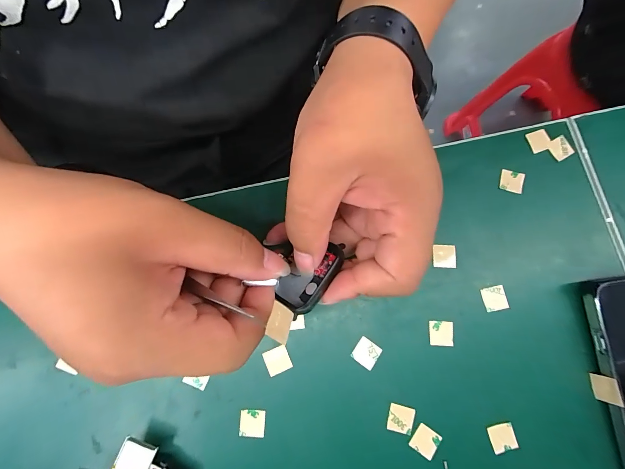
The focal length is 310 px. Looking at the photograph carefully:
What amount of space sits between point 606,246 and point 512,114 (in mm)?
1027

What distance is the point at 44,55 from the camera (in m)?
0.18

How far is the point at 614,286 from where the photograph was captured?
190mm

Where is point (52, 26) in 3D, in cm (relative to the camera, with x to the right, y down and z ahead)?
(-14.4, -11.6, 17.0)

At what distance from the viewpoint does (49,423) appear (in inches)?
7.61

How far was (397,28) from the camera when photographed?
6.22 inches

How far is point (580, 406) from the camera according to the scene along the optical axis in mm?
192

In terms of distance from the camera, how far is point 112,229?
0.377 ft

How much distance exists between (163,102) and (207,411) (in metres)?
0.21

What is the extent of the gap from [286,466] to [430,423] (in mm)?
91

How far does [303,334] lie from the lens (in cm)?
20.0

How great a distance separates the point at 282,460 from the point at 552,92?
0.82 metres

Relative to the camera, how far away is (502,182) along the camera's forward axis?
0.22m

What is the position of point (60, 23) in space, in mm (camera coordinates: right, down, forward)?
(-141, -118, 171)

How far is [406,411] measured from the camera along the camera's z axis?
0.19 m

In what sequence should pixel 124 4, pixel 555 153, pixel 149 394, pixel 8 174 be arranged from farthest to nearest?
pixel 555 153, pixel 149 394, pixel 124 4, pixel 8 174

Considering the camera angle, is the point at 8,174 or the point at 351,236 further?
the point at 351,236

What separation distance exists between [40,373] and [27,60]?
7.61 inches

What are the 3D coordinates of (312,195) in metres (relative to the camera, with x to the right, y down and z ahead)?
(0.000, -0.018, 0.142)

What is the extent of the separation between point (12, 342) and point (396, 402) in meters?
0.25

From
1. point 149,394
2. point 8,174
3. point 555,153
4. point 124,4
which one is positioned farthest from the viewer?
point 555,153

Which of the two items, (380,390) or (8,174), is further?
(380,390)
